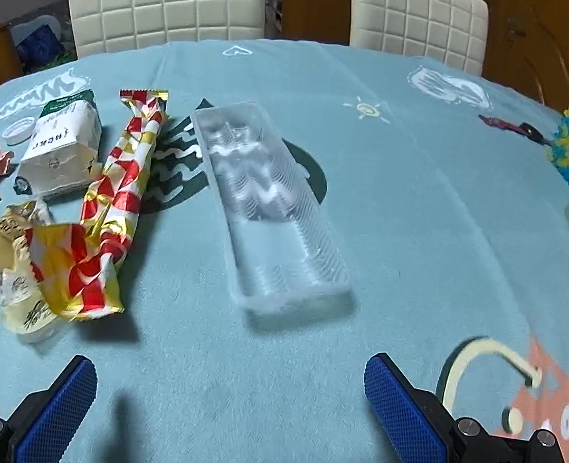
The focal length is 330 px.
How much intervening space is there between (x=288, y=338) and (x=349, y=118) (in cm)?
22.2

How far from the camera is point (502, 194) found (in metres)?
0.241

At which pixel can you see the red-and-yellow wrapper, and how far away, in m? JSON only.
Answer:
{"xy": [104, 217], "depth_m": 0.154}

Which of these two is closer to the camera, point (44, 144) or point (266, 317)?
point (266, 317)

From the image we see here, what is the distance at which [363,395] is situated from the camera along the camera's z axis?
120mm

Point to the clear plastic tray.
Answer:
(273,212)

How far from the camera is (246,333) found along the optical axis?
0.135m

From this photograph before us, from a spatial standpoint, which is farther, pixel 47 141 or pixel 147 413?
pixel 47 141

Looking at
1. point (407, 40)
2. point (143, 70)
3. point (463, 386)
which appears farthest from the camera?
point (407, 40)

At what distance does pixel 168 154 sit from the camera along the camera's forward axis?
0.223 meters

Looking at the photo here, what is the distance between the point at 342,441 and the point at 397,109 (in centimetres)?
31.8

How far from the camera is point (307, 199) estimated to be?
199mm

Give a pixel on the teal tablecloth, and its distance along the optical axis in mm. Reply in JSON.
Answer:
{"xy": [231, 407], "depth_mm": 112}

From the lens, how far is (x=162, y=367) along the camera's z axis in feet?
0.391

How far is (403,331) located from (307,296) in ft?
0.164

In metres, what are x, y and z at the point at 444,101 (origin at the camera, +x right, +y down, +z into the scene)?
(0.218, -0.176, 0.375)

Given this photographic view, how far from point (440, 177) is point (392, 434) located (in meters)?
0.207

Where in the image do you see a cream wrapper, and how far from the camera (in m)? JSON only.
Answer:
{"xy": [15, 259], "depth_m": 0.122}

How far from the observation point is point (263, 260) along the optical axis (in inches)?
6.38

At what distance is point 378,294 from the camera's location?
0.156 meters

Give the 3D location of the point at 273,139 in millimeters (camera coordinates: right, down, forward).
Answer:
(-7, -70, 241)
